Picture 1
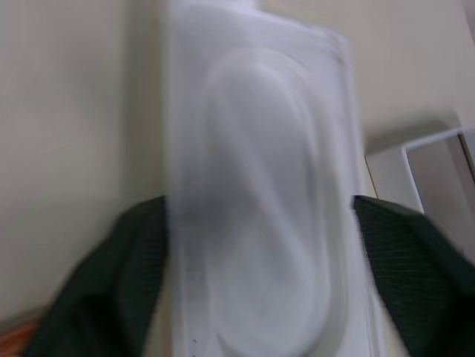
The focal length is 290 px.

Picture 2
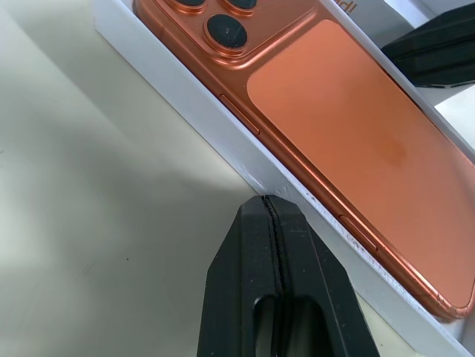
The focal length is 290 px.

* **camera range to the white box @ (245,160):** 9.4 cm.
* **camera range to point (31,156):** 9.1 cm.
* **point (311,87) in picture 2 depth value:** 10.2 cm.
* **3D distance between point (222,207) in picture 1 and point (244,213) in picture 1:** 1.0 cm.
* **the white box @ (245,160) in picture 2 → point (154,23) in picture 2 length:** 5.0 cm.
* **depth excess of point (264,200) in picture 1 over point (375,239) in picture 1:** 2.8 cm.
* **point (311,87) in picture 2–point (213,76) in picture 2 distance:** 3.6 cm.
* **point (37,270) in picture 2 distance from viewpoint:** 8.2 cm.
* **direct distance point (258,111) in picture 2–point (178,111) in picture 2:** 3.1 cm.
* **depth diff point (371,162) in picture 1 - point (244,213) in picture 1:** 5.2 cm.
